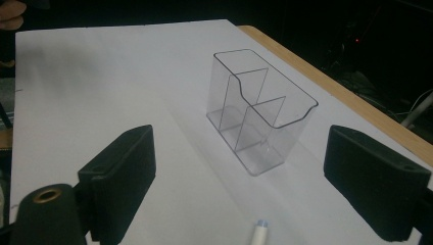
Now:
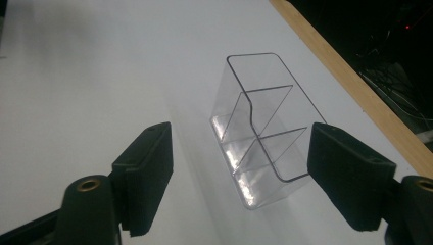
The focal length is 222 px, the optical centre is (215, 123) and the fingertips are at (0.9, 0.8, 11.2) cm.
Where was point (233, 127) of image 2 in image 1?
[226, 117]
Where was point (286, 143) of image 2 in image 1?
[276, 108]
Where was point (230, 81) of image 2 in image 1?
[218, 72]
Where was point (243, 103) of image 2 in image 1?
[233, 83]
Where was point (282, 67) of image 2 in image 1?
[257, 57]
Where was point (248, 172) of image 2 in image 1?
[246, 148]
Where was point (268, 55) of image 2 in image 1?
[245, 51]
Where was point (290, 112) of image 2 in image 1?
[272, 88]
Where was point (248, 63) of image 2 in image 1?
[232, 56]
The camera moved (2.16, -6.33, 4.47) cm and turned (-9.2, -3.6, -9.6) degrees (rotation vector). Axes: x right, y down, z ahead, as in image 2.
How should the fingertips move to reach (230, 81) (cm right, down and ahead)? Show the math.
Same point in image 1: (218, 72)
Lens distortion: small
Without the rotation = (218, 72) rotated by (9.2, 3.6, 9.6) degrees = (245, 35)
Disparity in y = 35 − 81 = -46 px
Pixels from centre = 35 − 123 = -88 px
Depth = (focal length × move down − pixels from centre × move ahead) ÷ disparity = (222 × (-6.33) − (-88) × 4.47) ÷ (-46) = (-1405.26 − (-393.36)) ÷ (-46) = -1011.9 ÷ (-46) = 22.0 cm
Right of the camera = (x − centre x) × depth ÷ focal length = (230 − 215) × 22.0 ÷ 222 = 1.5 cm
Down from the camera = (y − centre y) × depth ÷ focal length = (81 − 123) × 22.0 ÷ 222 = -4.2 cm
From the fingertips = (right, down, depth) − fingertips = (1.5, -4.2, 22.0) − (0.9, 0.8, 11.2) = (0.6, -5.0, 10.8) cm
Between the fingers? no
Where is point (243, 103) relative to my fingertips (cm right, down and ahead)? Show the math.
Same point in image 1: (233, 83)
Lens distortion: small
Without the rotation = (233, 83) rotated by (9.2, 3.6, 9.6) degrees = (258, 49)
Disparity in y = 49 − 103 = -54 px
Pixels from centre = 49 − 123 = -74 px
Depth = (focal length × move down − pixels from centre × move ahead) ÷ disparity = (222 × (-6.33) − (-74) × 4.47) ÷ (-54) = (-1405.26 − (-330.78)) ÷ (-54) = -1074.48 ÷ (-54) = 19.9 cm
Right of the camera = (x − centre x) × depth ÷ focal length = (243 − 215) × 19.9 ÷ 222 = 2.5 cm
Down from the camera = (y − centre y) × depth ÷ focal length = (103 − 123) × 19.9 ÷ 222 = -1.8 cm
From the fingertips = (right, down, depth) − fingertips = (2.5, -1.8, 19.9) − (0.9, 0.8, 11.2) = (1.6, -2.6, 8.7) cm
Between the fingers? no
